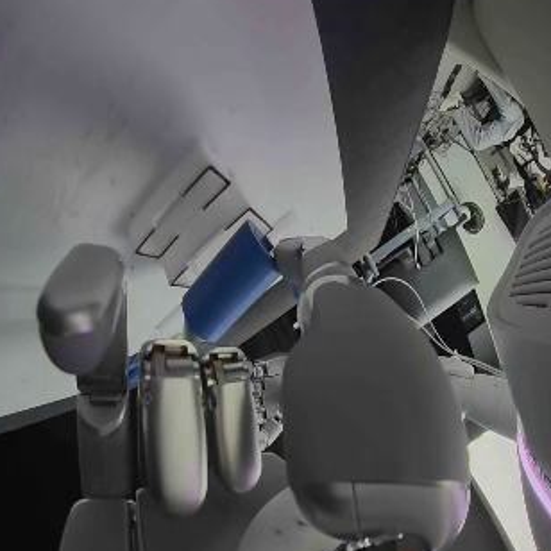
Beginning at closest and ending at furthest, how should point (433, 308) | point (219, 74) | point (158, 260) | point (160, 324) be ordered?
point (219, 74) → point (158, 260) → point (160, 324) → point (433, 308)

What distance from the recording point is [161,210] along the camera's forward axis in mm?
107

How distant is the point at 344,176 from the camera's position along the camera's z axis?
214mm

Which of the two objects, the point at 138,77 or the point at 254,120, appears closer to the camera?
the point at 138,77

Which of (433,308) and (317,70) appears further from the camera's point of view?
(433,308)

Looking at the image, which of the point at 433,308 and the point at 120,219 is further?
the point at 433,308

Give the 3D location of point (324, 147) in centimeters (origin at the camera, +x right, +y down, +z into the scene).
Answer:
(3.5, -7.2, 16.0)

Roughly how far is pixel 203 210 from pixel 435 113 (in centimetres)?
261.0

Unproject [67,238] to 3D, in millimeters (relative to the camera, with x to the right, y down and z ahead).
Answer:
(-100, -18, 89)

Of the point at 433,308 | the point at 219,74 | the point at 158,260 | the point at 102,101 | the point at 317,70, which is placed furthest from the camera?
the point at 433,308

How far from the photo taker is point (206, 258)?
15.2 cm

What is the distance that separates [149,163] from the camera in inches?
3.71

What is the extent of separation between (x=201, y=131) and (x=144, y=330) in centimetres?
18.7

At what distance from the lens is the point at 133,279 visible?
151 mm

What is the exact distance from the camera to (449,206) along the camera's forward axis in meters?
1.16

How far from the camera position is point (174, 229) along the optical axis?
0.12 m

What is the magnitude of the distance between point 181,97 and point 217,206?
51 mm

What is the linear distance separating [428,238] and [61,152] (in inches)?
64.59

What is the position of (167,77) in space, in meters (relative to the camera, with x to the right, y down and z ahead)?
(-0.037, -0.058, 0.071)

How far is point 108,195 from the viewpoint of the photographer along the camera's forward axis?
3.59 inches

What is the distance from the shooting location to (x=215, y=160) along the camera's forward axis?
0.11 metres

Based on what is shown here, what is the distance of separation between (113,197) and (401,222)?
2592mm

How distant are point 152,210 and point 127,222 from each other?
1.8cm
